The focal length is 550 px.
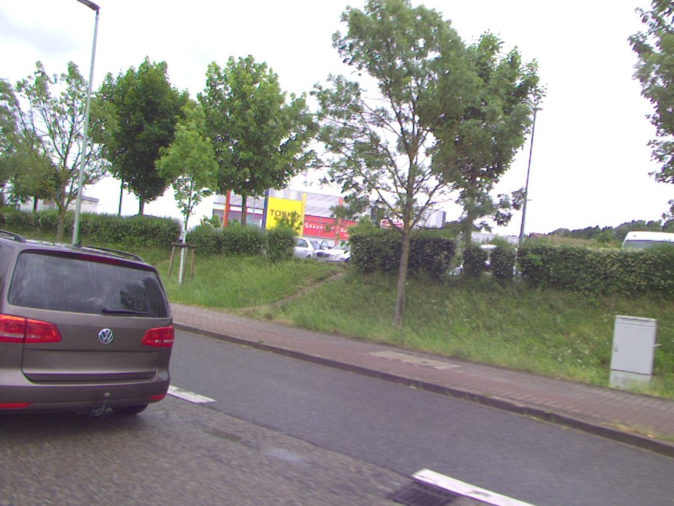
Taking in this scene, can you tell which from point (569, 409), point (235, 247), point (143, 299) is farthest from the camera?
point (235, 247)

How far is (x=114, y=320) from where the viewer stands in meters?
5.38

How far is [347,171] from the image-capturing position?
48.7 feet

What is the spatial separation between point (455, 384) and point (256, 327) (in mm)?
6665

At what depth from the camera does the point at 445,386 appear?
827 centimetres

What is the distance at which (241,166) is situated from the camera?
26515 millimetres

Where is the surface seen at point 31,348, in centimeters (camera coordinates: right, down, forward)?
(-210, 65, 415)

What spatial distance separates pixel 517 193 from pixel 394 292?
4.93 meters

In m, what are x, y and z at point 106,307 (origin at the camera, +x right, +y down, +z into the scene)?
(-2.10, 0.50, 5.44)

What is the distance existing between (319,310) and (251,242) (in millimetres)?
7305

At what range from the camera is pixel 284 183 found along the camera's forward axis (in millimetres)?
25988

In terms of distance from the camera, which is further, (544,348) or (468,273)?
(468,273)

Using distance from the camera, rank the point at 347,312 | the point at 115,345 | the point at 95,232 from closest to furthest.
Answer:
the point at 115,345 < the point at 347,312 < the point at 95,232

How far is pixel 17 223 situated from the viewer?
3595 centimetres

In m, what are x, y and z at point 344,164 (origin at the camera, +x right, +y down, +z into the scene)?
(0.22, -1.96, 13.07)

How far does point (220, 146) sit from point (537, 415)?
63.9 ft

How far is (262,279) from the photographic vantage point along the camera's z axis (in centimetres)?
2069

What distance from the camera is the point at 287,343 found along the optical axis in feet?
37.7

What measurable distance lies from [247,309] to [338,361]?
742 cm

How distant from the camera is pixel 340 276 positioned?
19016 mm

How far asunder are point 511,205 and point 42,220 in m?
27.9

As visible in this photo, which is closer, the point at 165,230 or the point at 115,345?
the point at 115,345
